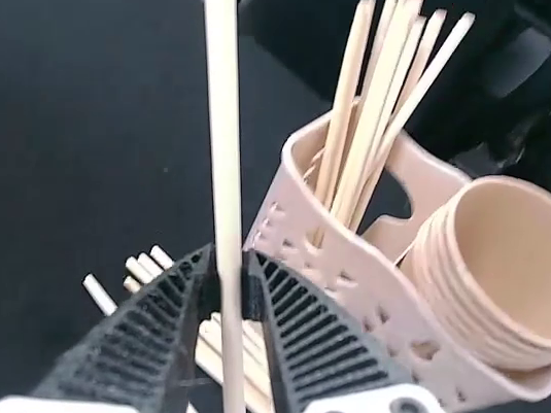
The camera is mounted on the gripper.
1. What's the depth of the spot at (12, 250) in this frame in cm?
30.2 centimeters
2. Compare the spot at (153, 305) with the spot at (36, 87): which one is closer to the camera?
the spot at (153, 305)
3. What's farther from the viewpoint: the spot at (40, 295) or the spot at (75, 32)?
the spot at (75, 32)
4. Say the depth of the spot at (246, 169). (Unit: cm)
38.7 centimeters
